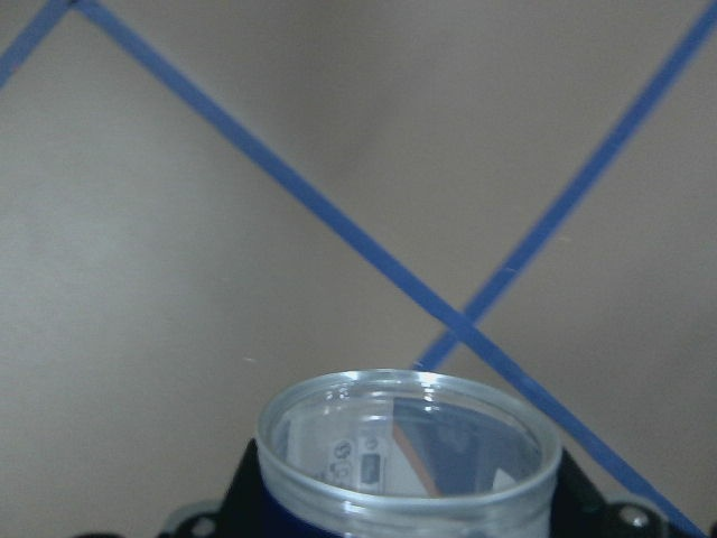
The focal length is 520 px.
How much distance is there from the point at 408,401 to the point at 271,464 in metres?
0.06

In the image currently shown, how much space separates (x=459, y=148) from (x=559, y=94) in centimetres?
5.7

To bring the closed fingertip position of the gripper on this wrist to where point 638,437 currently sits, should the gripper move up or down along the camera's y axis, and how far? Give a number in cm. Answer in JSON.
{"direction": "down", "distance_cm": 2.9}

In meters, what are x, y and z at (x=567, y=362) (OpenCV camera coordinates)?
(0.106, 0.047, 0.266)

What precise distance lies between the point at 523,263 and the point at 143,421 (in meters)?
0.21

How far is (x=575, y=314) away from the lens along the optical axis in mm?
266

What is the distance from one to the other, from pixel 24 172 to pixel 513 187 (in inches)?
9.49

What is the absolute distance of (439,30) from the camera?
257mm

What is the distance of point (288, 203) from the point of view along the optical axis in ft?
0.85

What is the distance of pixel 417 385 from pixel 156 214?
0.514 ft

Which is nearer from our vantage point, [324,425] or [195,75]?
[324,425]

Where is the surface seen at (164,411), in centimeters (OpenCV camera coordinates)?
(-9.8, 7.0, 25.9)

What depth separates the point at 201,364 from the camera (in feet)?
0.85

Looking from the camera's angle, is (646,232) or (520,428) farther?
(646,232)

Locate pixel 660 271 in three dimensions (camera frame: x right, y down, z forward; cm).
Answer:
(15.4, 0.1, 26.6)

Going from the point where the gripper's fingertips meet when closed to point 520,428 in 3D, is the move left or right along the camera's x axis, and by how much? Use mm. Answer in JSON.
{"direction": "right", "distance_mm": 40}

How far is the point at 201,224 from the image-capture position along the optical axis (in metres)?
0.26

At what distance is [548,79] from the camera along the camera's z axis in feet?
0.85

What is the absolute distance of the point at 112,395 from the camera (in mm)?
258

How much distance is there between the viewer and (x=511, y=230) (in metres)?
0.26

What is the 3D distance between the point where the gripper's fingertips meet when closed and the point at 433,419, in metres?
0.02

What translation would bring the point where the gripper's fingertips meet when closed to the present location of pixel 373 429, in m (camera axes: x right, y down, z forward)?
(-0.008, -0.004, 0.016)

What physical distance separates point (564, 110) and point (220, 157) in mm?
173

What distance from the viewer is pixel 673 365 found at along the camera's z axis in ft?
0.88
